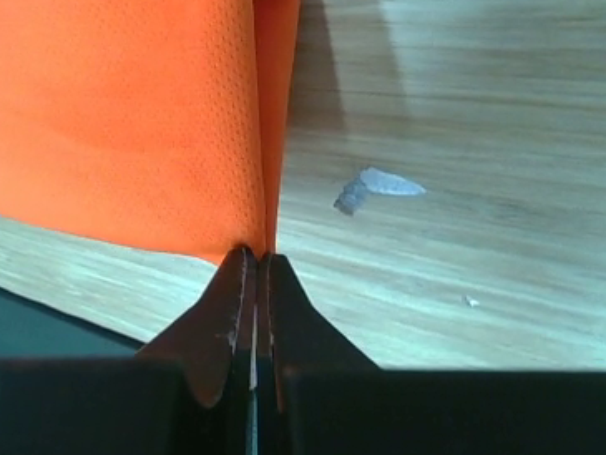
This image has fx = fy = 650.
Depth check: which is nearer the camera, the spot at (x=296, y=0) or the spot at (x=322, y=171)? spot at (x=296, y=0)
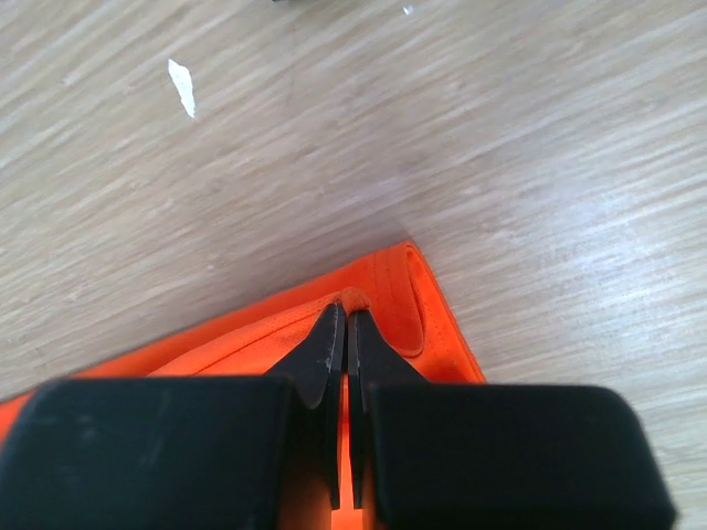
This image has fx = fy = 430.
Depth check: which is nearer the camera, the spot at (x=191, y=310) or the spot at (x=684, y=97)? spot at (x=684, y=97)
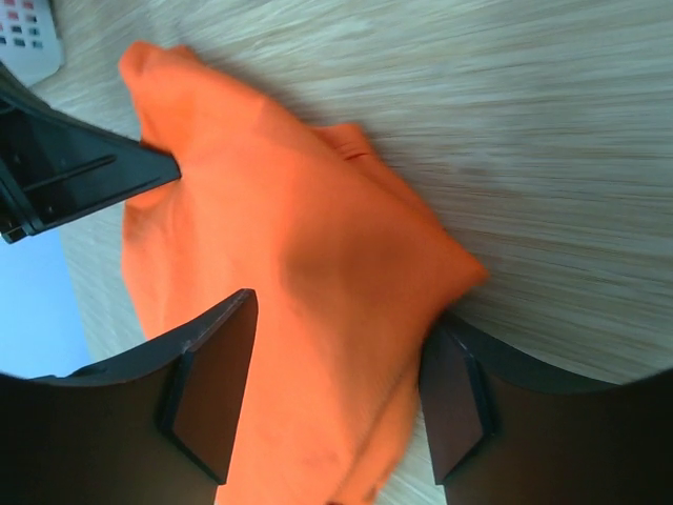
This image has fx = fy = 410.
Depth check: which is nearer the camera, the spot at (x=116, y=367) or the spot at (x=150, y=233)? spot at (x=116, y=367)
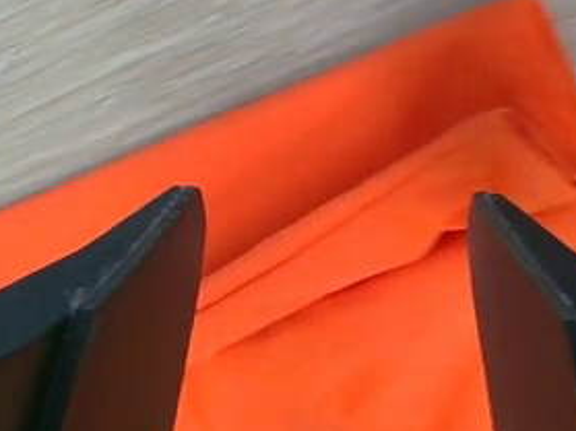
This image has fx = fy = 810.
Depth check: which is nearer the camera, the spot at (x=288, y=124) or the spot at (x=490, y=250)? spot at (x=490, y=250)
